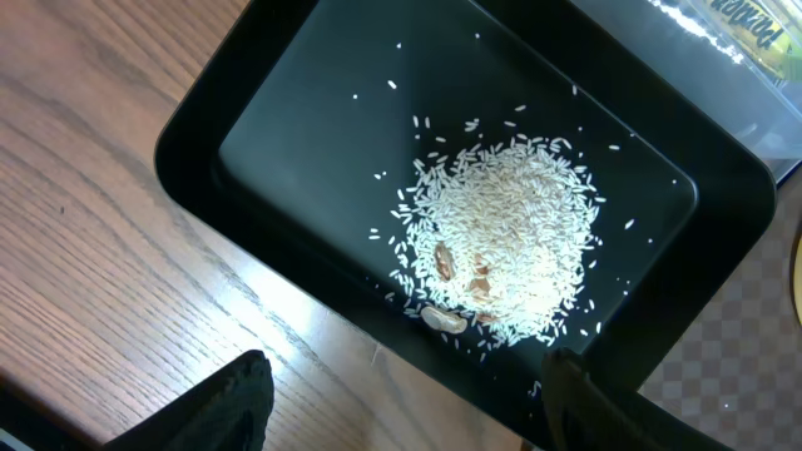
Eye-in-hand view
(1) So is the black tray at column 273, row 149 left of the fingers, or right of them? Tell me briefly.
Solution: left
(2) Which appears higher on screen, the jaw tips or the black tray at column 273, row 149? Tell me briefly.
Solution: The black tray at column 273, row 149 is higher in the photo.
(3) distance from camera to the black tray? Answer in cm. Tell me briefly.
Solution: Depth: 22.8 cm.
